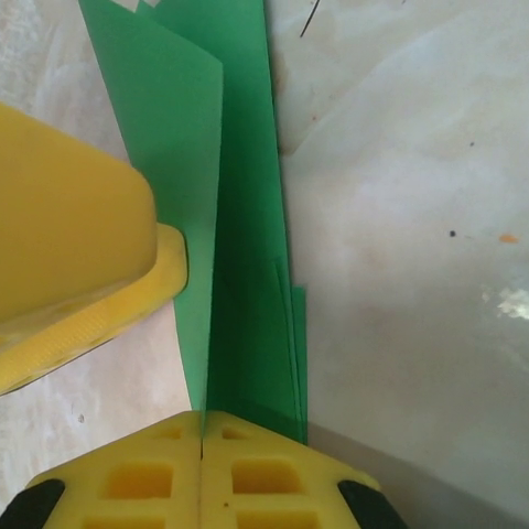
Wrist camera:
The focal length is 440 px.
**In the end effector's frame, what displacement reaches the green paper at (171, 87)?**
0.009 m left, 0.066 m up and 0.057 m forward.

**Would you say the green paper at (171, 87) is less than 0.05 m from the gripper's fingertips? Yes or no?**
No.

